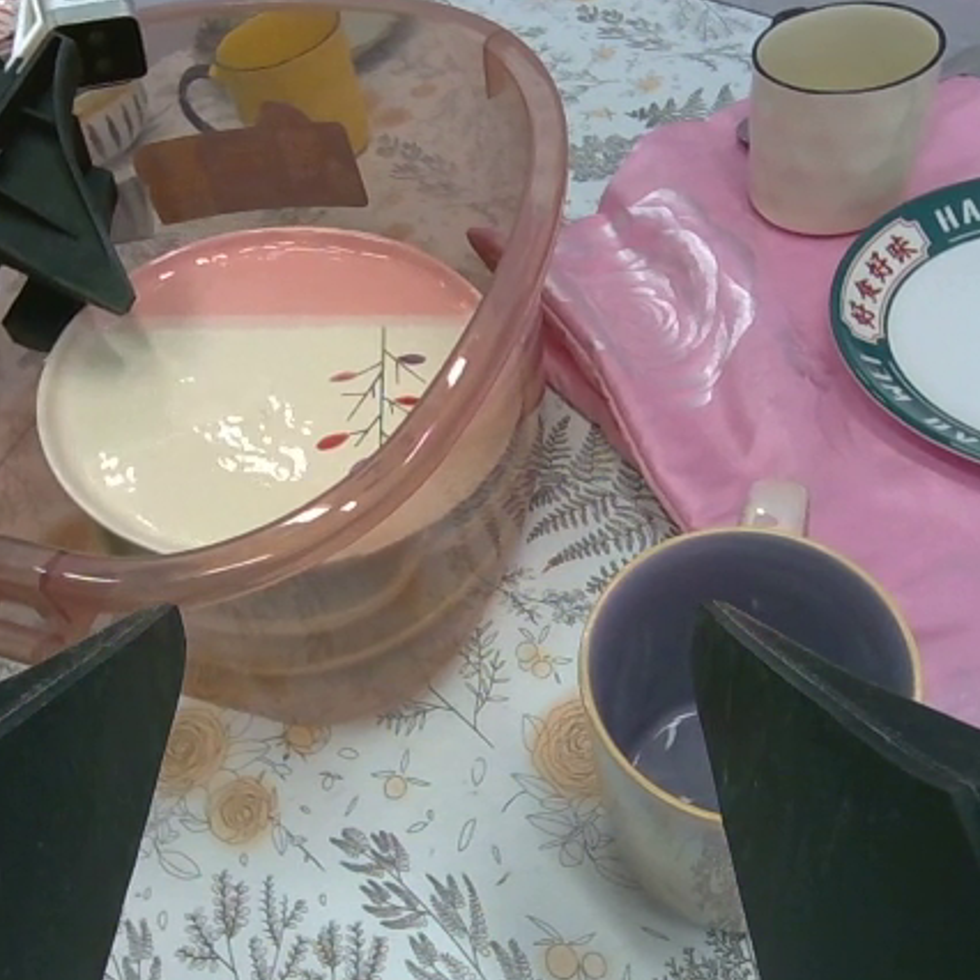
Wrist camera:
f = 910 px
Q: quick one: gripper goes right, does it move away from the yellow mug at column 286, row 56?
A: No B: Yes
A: B
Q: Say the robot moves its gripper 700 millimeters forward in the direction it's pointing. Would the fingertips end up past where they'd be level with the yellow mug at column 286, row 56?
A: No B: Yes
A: B
